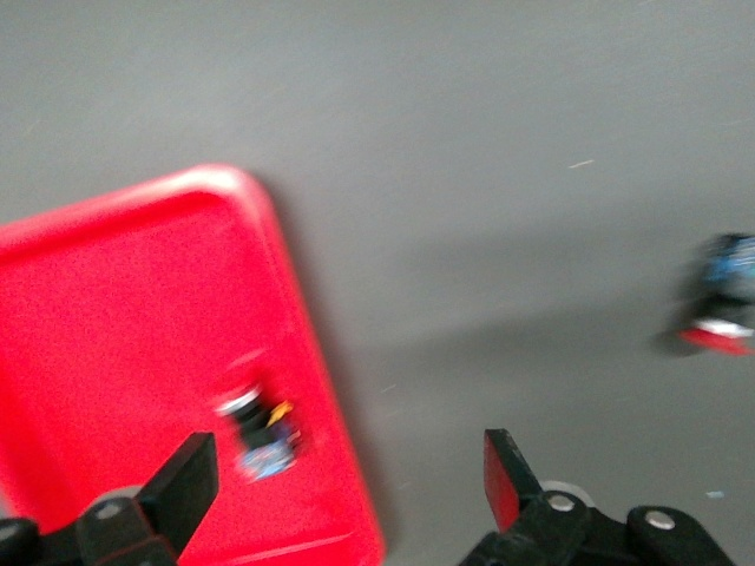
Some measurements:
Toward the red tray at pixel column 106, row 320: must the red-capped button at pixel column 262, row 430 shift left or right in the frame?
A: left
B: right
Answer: A
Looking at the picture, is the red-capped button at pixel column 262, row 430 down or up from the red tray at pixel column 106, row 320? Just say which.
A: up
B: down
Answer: B
